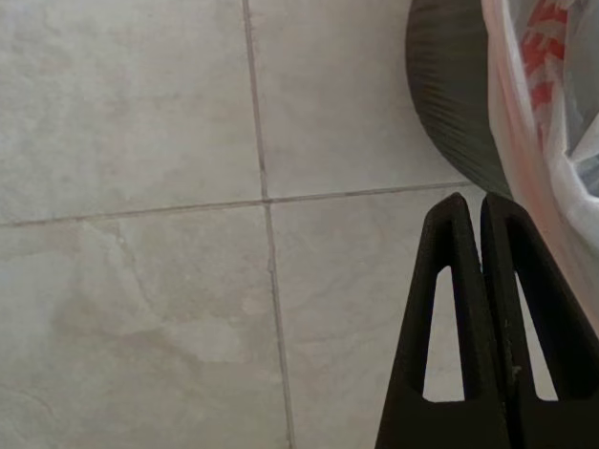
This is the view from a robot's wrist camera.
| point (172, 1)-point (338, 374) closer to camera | point (172, 1) |
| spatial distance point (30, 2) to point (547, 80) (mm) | 323 |
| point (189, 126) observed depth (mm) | 393 |
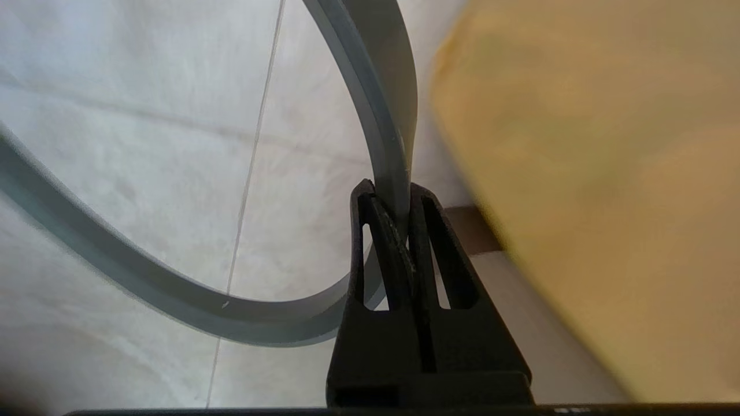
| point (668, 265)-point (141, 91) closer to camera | point (668, 265) |
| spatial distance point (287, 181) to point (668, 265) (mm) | 344 |
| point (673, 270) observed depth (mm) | 174 |
